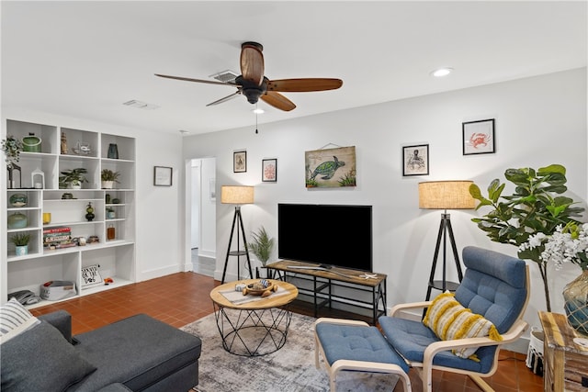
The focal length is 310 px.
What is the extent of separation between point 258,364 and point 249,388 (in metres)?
0.31

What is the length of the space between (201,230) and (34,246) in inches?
137

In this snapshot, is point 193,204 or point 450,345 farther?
point 193,204

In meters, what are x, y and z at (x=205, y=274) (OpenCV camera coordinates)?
(-1.59, 1.42, 5.53)

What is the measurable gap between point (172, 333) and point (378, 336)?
5.06ft

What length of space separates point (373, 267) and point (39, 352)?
121 inches

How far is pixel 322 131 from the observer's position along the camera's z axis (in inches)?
160

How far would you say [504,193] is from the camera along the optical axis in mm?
2973

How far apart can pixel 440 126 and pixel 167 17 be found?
2.72 meters

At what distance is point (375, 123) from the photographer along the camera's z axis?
12.0 feet

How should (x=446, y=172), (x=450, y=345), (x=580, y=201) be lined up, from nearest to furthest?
(x=450, y=345) → (x=580, y=201) → (x=446, y=172)

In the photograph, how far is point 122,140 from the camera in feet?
16.8

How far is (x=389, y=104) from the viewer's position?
11.7 feet

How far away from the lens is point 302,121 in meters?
4.25

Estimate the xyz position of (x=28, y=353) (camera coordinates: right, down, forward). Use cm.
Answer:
(-132, 79, 154)

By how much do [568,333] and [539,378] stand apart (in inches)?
33.1

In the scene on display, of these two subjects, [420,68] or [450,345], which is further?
[420,68]

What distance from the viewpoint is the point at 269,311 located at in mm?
3840

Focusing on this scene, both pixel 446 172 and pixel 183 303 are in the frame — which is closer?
pixel 446 172

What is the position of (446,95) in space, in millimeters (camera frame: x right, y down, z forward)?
(1593, -1052, 3215)

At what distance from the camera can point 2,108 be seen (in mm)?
3602

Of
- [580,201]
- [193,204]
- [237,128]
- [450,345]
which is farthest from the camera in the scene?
[193,204]

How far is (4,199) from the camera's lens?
3.63 metres
